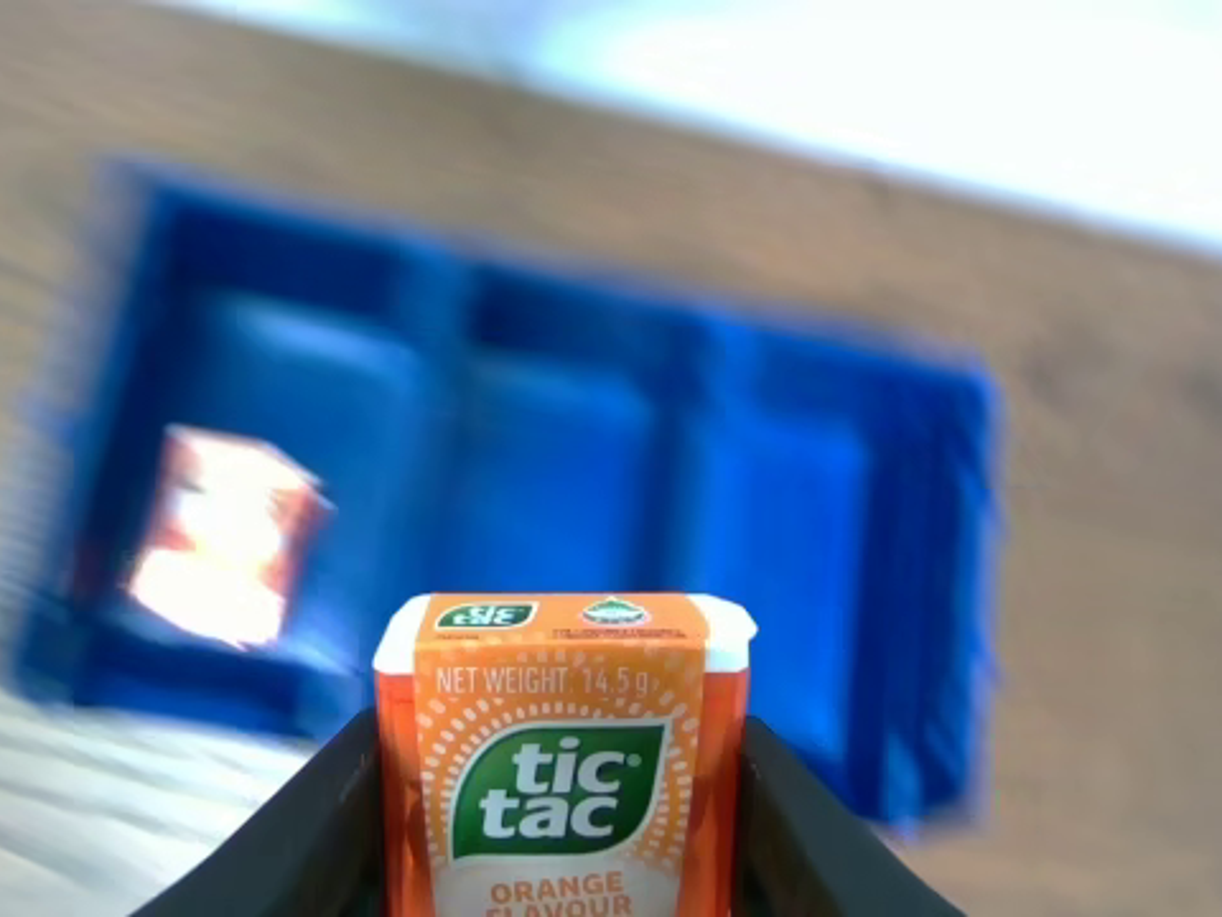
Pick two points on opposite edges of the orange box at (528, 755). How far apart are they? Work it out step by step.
Real size: about 3.1 cm
Endpoints: (383, 755), (737, 755)
Size in the image = 737 - 383 = 354 px
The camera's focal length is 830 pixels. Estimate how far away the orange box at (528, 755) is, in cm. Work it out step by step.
Distance from the camera = focal length * real size / size in the image = 830 * 3.1 / 354 = 7.3 cm
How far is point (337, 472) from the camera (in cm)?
31.9
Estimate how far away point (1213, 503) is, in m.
0.401
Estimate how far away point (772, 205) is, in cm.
38.7
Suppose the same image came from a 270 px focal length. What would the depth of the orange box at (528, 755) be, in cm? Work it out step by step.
Distance from the camera = focal length * real size / size in the image = 270 * 3.1 / 354 = 2.4 cm
